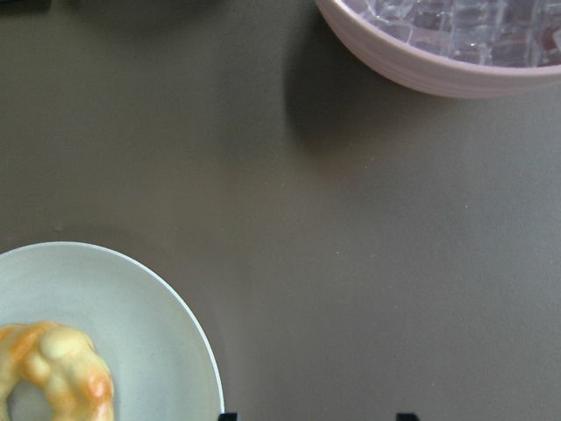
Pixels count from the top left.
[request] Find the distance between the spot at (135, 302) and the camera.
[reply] 25.1 cm.
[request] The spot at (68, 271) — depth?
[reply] 25.7 cm.
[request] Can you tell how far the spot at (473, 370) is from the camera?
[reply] 23.5 cm.
